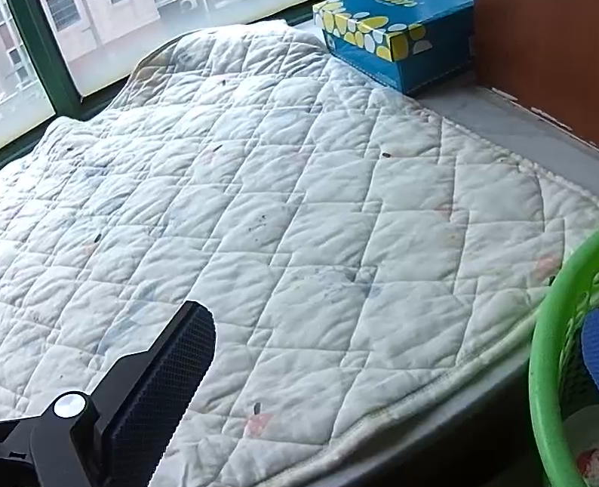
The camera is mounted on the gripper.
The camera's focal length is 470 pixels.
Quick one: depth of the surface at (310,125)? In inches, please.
About 21.1 in

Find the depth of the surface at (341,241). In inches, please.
About 15.6 in

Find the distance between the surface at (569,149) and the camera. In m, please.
About 0.393 m

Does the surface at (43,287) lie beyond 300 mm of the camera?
Yep

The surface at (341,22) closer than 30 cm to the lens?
Nope

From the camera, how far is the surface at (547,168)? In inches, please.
About 15.2 in

